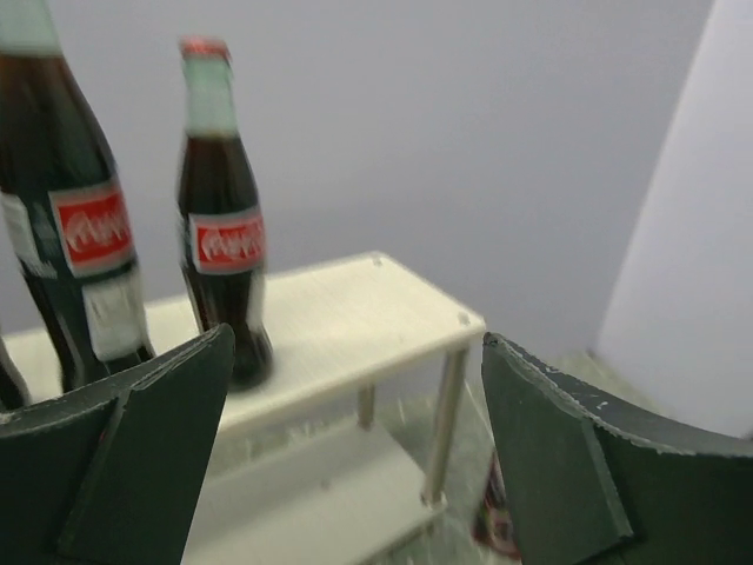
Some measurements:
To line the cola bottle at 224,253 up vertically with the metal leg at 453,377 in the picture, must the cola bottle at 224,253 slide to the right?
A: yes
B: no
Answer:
A: yes
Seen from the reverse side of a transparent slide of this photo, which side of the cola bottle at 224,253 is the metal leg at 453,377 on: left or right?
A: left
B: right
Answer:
A: left
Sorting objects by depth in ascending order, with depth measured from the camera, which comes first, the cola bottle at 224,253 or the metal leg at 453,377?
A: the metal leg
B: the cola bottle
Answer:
B: the cola bottle
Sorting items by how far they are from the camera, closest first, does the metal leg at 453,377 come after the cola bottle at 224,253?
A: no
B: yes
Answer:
B: yes
